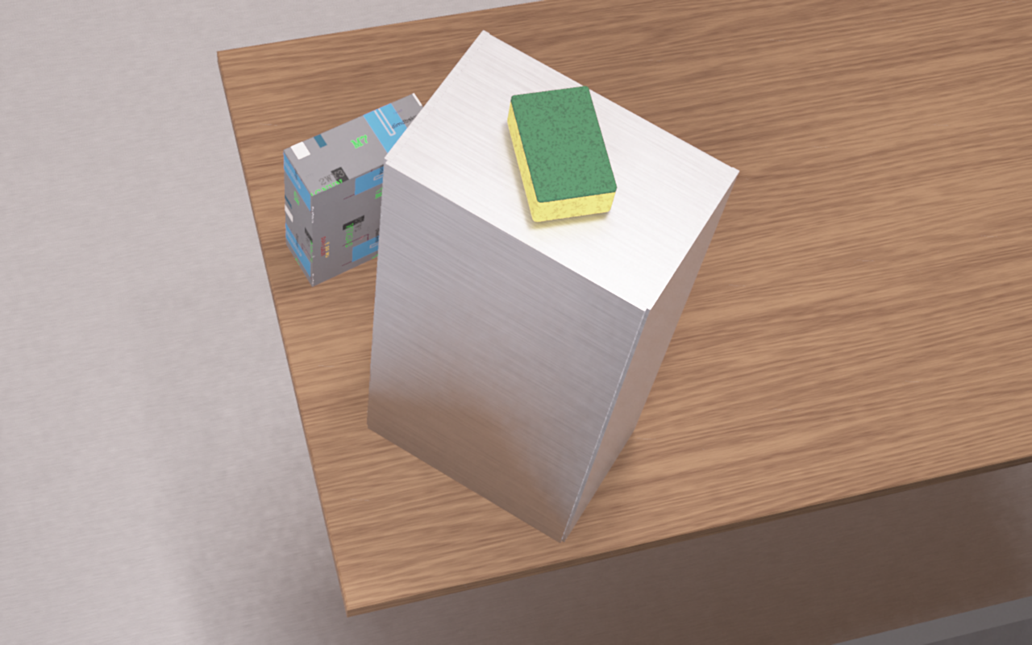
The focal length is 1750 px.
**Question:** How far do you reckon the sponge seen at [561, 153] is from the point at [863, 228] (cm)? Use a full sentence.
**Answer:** A straight line from the sponge seen at [561, 153] to the point at [863, 228] would be 82cm long.

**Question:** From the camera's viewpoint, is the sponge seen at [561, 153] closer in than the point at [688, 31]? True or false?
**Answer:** true

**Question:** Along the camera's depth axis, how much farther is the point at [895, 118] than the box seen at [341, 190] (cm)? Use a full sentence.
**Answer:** Taking the box seen at [341, 190] as the reference, the point at [895, 118] is farther away by 36cm.

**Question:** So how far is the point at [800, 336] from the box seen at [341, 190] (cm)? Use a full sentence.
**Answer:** Going straight from the point at [800, 336] to the box seen at [341, 190] covers 59cm.

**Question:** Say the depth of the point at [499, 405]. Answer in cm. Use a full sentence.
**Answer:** The range from the camera to the point at [499, 405] is 177cm.

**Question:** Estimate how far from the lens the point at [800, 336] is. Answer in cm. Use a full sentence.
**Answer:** The photo places the point at [800, 336] at a depth of 212cm.

